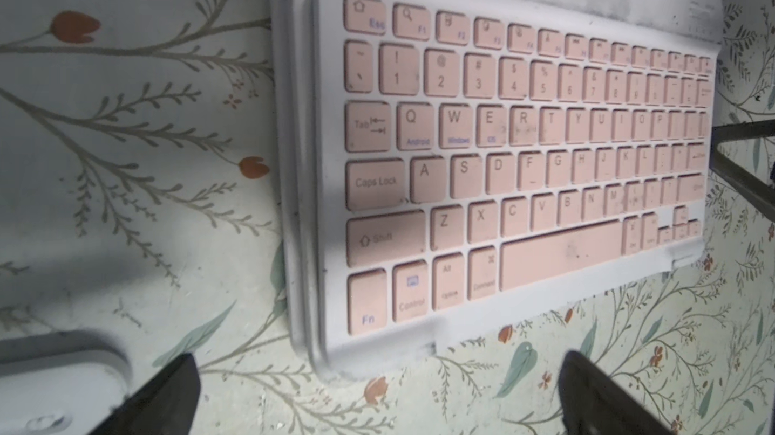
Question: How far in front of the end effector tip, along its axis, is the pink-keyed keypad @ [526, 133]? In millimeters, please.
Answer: 71 mm.

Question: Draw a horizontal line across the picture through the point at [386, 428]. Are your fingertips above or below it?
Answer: Above.

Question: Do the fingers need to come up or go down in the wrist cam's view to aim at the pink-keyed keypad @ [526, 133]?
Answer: Up.

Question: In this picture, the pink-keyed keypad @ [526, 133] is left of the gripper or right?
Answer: Right.

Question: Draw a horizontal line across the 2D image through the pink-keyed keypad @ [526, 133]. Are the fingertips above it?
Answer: No.

